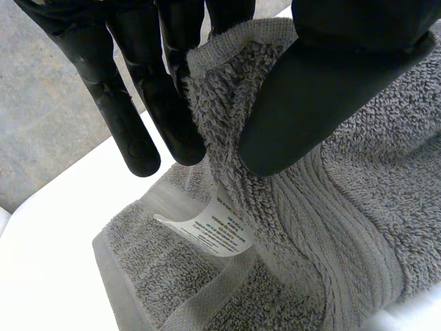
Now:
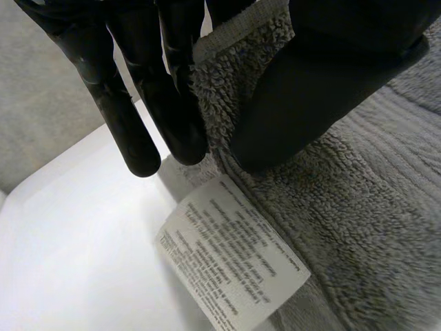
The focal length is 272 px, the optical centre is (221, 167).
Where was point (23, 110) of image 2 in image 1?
[25, 133]
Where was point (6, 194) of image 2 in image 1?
[10, 213]
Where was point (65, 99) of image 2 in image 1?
[64, 121]
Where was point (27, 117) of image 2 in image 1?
[29, 140]
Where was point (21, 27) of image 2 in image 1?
[22, 58]
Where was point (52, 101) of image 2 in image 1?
[52, 123]
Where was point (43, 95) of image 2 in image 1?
[44, 118]
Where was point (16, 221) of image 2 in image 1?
[17, 239]
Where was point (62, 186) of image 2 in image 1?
[60, 205]
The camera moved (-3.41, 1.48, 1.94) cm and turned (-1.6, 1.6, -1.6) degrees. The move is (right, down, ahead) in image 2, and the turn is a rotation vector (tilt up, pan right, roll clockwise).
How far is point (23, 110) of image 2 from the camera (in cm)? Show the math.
Same point in image 1: (25, 133)
Lens distortion: small
Corrected for the turn = (25, 133) rotated by (1.6, -1.6, 1.6) degrees = (14, 119)
Shift in x = 14 - 23 = -9 px, too small to triangulate
Depth ~ 55.0 cm
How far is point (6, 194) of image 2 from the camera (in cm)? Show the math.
Same point in image 1: (10, 213)
Lens distortion: small
Corrected for the turn = (10, 213) rotated by (1.6, -1.6, 1.6) degrees = (-3, 200)
Shift in x = -3 - 6 = -9 px, too small to triangulate
Depth ~ 56.7 cm
